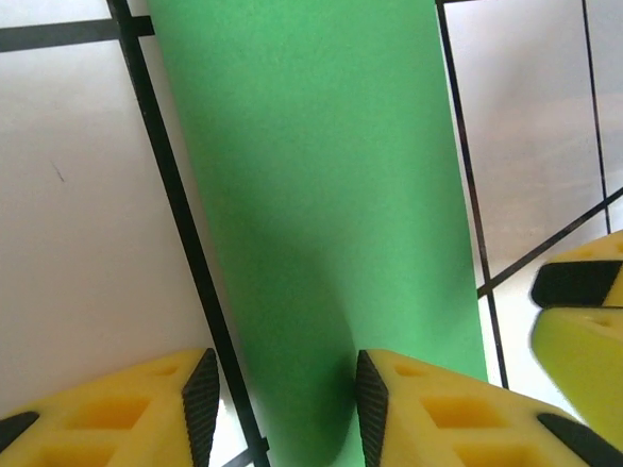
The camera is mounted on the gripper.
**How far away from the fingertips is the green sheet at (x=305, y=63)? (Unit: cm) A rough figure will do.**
7 cm away.

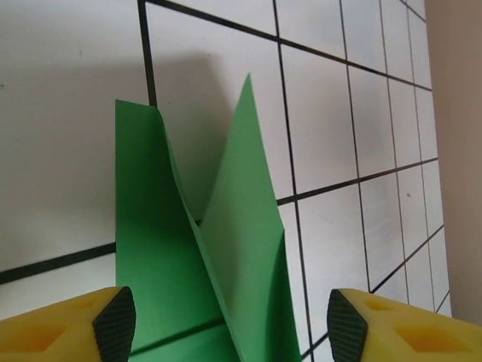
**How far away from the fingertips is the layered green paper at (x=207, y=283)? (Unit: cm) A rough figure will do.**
7 cm away.

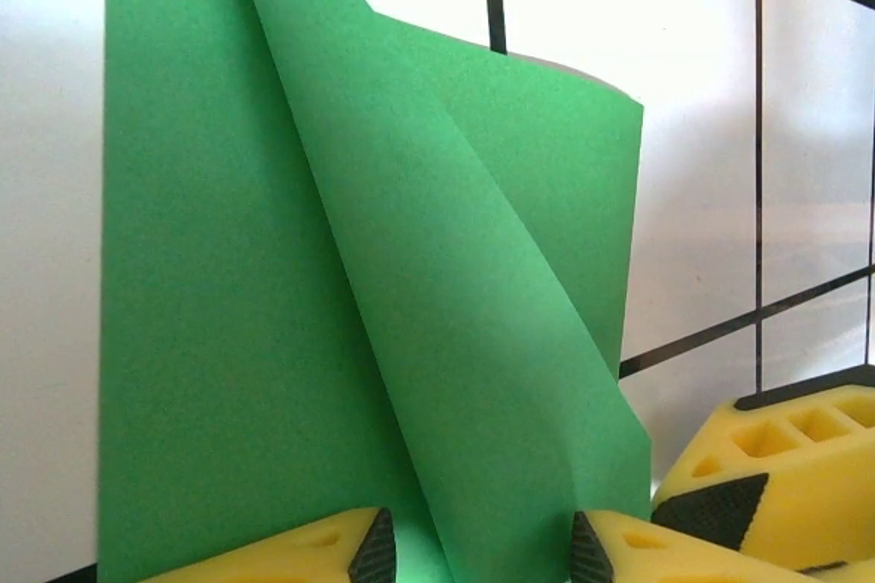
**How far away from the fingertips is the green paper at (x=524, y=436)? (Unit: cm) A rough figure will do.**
2 cm away.

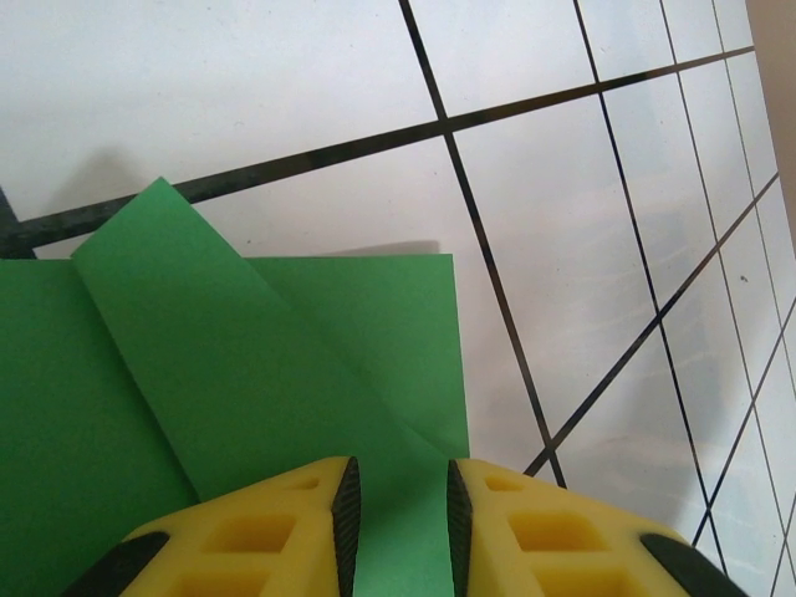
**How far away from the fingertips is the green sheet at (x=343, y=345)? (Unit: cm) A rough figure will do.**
3 cm away.

